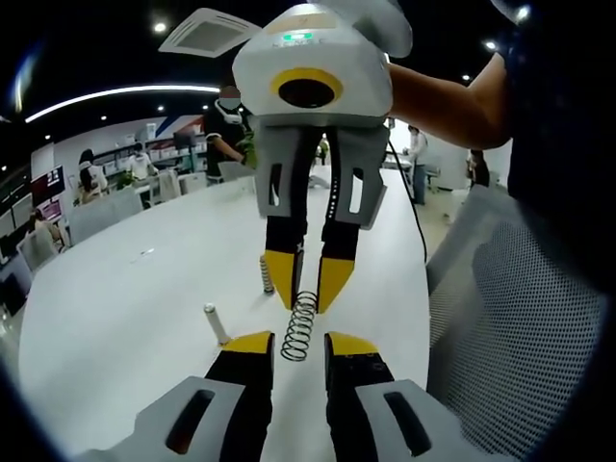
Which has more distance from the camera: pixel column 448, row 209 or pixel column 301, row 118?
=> The farther one is pixel column 448, row 209.
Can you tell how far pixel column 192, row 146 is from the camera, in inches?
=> The depth is 130.6 inches.
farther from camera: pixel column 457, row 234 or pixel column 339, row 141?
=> Pixel column 457, row 234, by depth.
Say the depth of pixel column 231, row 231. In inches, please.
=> Roughly 19.1 inches.
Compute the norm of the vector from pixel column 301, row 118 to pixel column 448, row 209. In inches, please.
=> My estimate is 162.9 inches.
